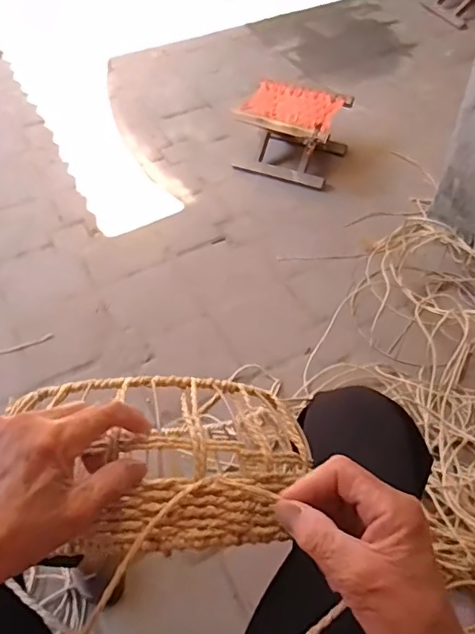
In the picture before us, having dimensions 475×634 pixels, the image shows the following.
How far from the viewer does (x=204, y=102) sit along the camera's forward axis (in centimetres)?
187.8

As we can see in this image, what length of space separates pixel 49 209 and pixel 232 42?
1131mm

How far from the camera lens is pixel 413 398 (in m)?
1.07

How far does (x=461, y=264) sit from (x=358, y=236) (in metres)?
0.26

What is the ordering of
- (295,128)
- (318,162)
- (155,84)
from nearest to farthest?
(295,128), (318,162), (155,84)

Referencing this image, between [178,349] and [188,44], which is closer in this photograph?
[178,349]

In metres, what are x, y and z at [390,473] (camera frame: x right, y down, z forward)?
(0.144, 0.147, 0.509)

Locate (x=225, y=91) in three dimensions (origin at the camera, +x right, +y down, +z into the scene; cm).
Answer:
(-4.4, -82.6, 190.1)

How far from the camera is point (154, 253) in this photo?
1.38m

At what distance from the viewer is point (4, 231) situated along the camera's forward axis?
145.4cm

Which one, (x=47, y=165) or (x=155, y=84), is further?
(x=155, y=84)

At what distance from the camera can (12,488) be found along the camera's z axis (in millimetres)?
303

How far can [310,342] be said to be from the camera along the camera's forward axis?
1.18m

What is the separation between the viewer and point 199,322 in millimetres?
1222

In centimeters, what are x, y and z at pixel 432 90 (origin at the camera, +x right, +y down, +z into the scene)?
(71.1, -82.5, 189.6)

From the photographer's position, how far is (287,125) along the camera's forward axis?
143.5 cm

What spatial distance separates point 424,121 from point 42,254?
4.192 ft

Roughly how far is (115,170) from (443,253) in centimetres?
99.1

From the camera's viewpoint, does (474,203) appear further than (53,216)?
No

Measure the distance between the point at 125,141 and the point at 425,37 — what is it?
4.792 ft

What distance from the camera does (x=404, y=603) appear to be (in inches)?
11.17

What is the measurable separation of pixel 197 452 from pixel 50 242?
117.9cm

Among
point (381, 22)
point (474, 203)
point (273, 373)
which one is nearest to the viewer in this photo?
point (273, 373)
